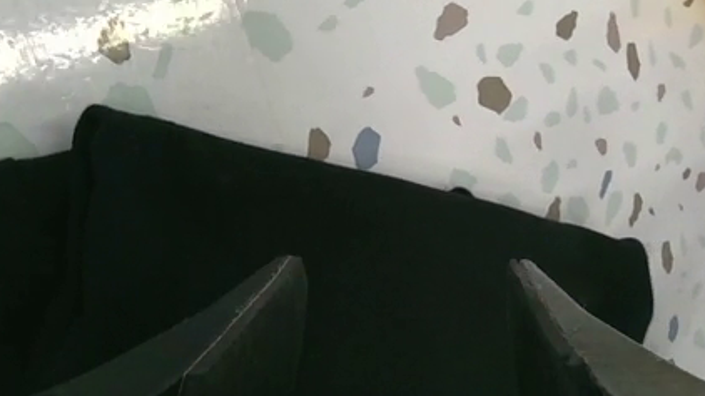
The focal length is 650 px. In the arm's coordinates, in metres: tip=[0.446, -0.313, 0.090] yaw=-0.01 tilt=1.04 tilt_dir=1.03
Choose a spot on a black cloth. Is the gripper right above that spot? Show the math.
Black cloth: pixel (55, 261)
Where the gripper would land: (264, 241)
Offset right in the picture ≈ -0.057 m
Offset up in the picture ≈ -0.001 m
Picture right, in the arm's axes = (cos(yaw), sin(yaw)) = (cos(-0.01), sin(-0.01)) = (1.000, -0.010)
Picture up, in the arm's axes = (-sin(yaw), cos(yaw)) = (0.010, 1.000)
Move = offset right × picture right + offset up × picture up = -0.057 × (1.000, -0.010) + (-0.001) × (0.010, 1.000) = (-0.057, 0.000) m
New position = tip + move = (0.446, -0.313) + (-0.057, 0.000) = (0.389, -0.313) m
Distance to move = √((-0.057)² + 0.000²) = 0.057 m
Lined up (within 0.02 m)? 0.057 ≥ 0.02, so no
